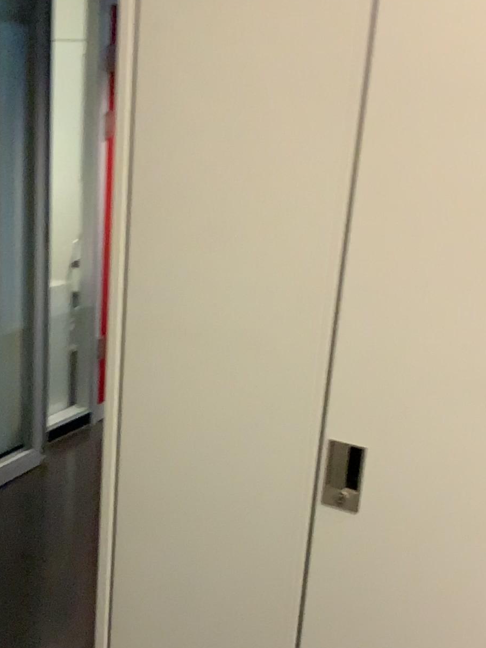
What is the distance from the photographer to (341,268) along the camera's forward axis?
1.57 metres

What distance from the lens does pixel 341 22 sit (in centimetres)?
150

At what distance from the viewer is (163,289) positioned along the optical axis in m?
1.74

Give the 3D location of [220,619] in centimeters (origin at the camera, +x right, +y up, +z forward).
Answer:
(-5, -64, 182)

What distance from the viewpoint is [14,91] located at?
3.59 m

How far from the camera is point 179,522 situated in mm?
1824

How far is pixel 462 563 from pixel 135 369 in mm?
749

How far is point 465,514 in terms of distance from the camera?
1530mm

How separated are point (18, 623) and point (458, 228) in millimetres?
1953

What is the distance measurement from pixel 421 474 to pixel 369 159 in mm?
564

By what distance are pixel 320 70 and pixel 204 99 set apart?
0.24m

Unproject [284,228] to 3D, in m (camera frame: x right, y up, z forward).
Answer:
(0.08, 0.17, 1.60)

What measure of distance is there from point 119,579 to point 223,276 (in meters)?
0.75

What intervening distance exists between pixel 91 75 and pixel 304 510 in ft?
10.3

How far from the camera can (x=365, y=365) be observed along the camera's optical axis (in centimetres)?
158

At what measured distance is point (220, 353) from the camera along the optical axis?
171 centimetres

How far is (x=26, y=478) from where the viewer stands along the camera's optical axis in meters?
3.74

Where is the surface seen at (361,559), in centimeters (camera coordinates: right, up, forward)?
(23, -45, 164)
